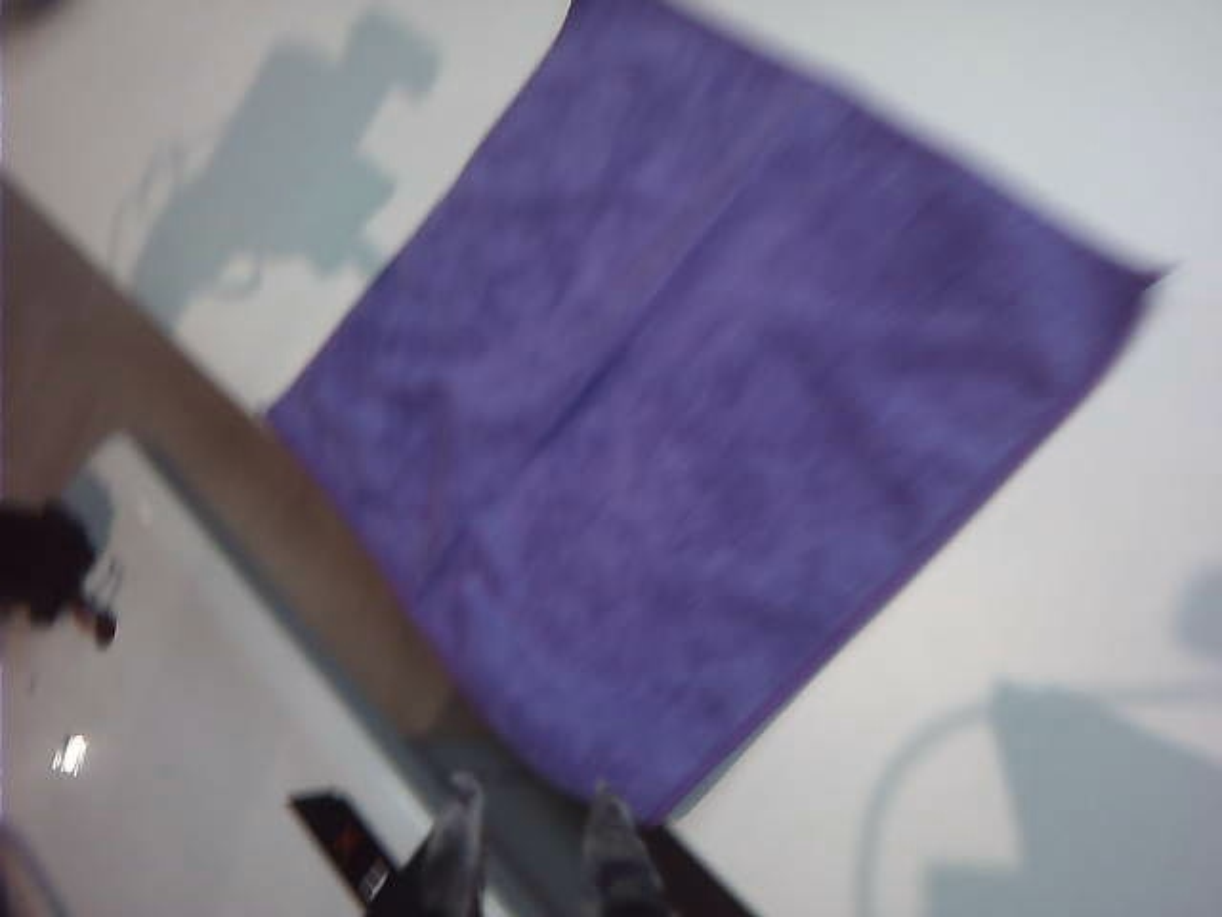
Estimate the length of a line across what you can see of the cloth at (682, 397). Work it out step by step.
True span: about 29.2 cm
Edges: (465, 686), (890, 122)
Span in pixels = sqrt((890 - 465)^2 + (686 - 122)^2) = 706 px
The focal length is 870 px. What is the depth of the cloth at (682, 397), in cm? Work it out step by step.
Depth = focal length * true span / span in pixels = 870 * 29.2 / 706 = 36.0 cm
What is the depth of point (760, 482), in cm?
33.9
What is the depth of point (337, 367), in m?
0.462
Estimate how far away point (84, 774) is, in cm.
48.1
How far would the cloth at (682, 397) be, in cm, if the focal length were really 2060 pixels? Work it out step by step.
Depth = focal length * true span / span in pixels = 2060 * 29.2 / 706 = 85.2 cm
